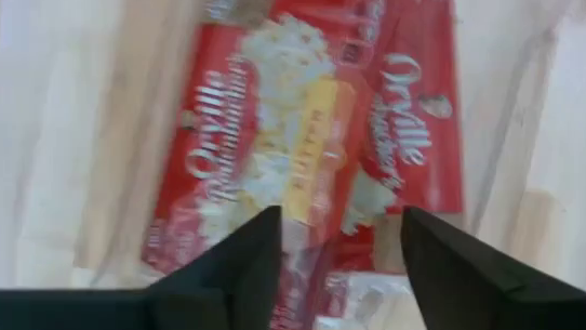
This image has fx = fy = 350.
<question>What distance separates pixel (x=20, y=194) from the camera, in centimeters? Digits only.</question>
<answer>24.0</answer>
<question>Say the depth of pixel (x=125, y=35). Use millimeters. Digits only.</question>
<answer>246</answer>
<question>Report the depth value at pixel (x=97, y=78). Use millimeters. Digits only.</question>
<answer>245</answer>
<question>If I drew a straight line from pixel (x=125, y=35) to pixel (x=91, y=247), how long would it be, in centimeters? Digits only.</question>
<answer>14.6</answer>
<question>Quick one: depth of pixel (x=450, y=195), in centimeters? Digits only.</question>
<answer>14.4</answer>
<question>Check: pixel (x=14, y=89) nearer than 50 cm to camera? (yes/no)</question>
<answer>yes</answer>
